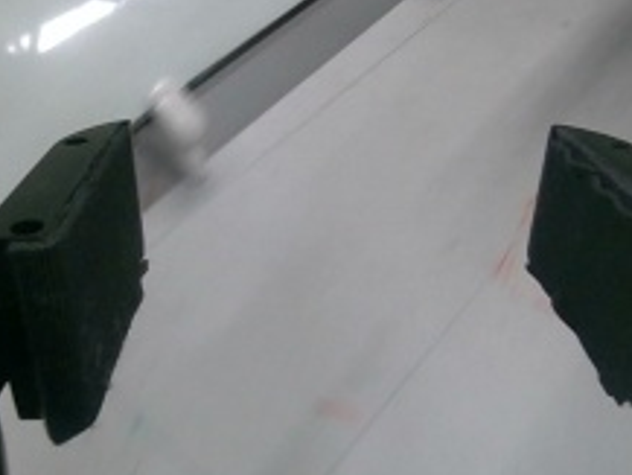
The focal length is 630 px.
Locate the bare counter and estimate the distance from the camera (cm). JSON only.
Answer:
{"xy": [441, 316], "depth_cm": 21.1}

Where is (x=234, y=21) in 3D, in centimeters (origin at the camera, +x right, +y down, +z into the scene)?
(-3.0, -7.8, 22.8)

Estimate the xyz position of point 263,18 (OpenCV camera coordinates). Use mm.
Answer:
(-20, -82, 235)

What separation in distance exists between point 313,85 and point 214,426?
0.481 feet

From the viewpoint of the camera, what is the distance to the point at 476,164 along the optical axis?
0.25m

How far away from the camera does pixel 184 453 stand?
0.589ft

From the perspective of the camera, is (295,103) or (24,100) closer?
(24,100)

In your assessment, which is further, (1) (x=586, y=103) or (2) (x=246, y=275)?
(1) (x=586, y=103)

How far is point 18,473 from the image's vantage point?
172 mm

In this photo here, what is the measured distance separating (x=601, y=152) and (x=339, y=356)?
117 millimetres

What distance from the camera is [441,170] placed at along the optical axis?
0.804 feet

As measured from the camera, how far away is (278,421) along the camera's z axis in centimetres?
18.7

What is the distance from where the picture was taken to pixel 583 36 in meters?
0.30

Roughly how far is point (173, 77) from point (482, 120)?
0.13m

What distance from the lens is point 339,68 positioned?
0.891ft

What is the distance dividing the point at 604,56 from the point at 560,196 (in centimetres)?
21.9

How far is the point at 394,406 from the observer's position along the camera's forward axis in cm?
19.2

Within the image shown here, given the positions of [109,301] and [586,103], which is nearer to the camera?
[109,301]
